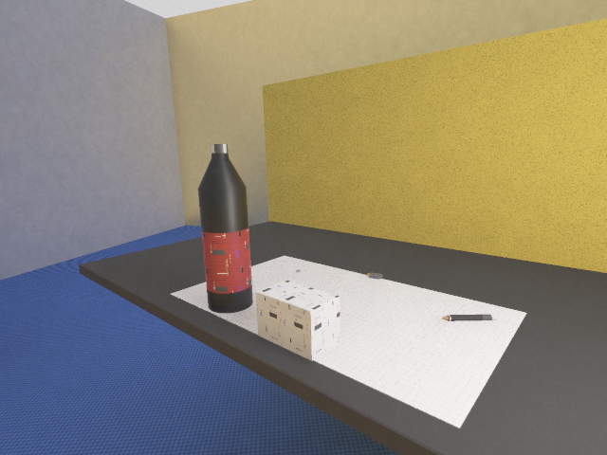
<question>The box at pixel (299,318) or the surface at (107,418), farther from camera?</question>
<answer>surface at (107,418)</answer>
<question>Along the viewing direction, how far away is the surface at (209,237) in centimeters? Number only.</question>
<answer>65.4</answer>
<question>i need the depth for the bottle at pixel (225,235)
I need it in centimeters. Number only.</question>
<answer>64.8</answer>
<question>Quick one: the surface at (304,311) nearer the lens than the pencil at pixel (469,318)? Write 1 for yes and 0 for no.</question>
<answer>1</answer>
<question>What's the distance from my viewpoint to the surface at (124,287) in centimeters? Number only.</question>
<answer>82.7</answer>
